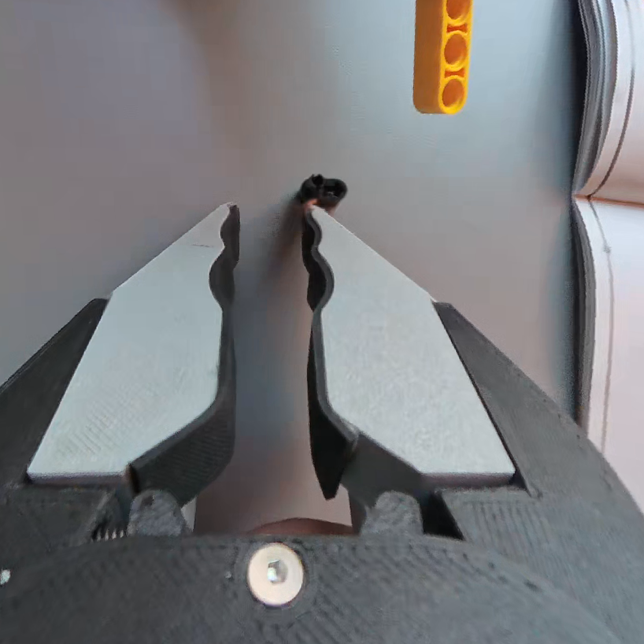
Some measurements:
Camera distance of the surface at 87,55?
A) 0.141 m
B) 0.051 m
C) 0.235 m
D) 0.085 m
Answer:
A) 0.141 m
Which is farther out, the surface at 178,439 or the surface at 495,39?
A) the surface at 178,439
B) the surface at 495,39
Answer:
B) the surface at 495,39
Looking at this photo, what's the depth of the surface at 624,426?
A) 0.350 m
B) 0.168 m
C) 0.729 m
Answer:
B) 0.168 m
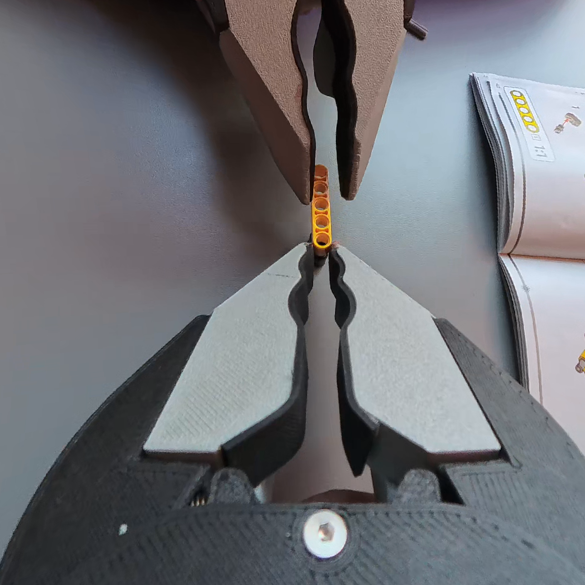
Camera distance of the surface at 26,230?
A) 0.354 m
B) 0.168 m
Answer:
B) 0.168 m
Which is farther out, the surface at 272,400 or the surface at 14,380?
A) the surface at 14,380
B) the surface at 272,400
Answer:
A) the surface at 14,380
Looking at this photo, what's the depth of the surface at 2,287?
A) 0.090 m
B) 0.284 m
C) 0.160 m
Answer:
C) 0.160 m
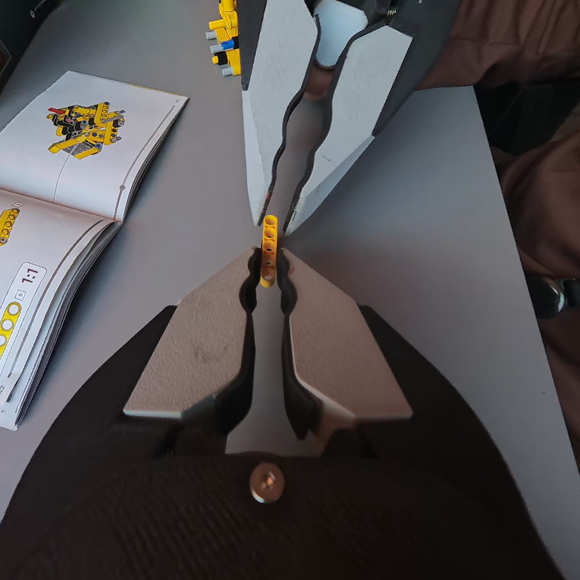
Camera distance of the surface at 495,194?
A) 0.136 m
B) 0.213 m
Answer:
B) 0.213 m
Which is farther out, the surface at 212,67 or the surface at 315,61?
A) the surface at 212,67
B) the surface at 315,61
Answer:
A) the surface at 212,67
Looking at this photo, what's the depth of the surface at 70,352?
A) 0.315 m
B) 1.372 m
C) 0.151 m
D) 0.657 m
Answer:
C) 0.151 m
